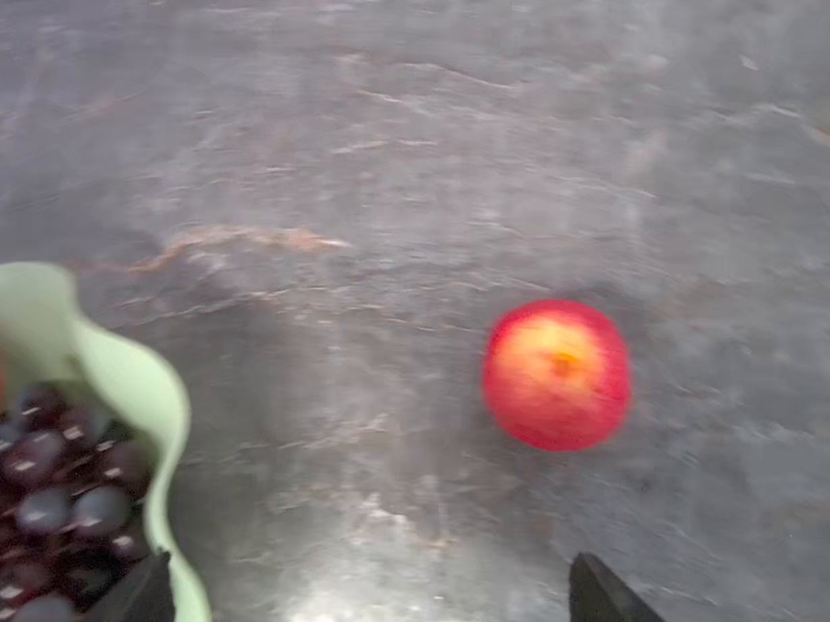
> Which way must the red apple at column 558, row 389 move to reach the fruit bowl at column 17, row 301, left or right?
(A) right
(B) left
B
> fingertips past the red apple after moving the gripper 4 cm forward?
(A) Yes
(B) No
B
